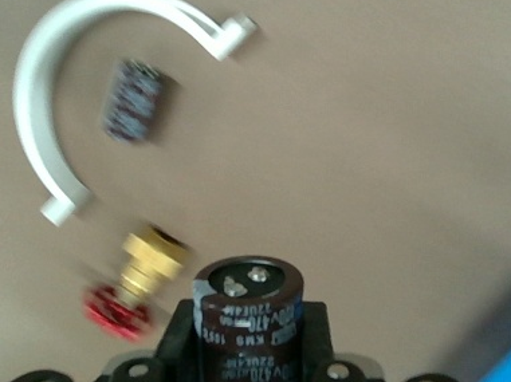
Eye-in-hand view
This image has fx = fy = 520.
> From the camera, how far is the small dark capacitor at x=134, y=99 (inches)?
12.9 in.
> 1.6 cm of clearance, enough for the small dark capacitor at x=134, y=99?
No.
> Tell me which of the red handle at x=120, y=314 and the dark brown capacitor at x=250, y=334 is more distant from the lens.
The red handle.
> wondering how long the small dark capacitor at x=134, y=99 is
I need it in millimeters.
50 mm.
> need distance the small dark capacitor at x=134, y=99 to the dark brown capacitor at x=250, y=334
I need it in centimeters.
22.7 cm.
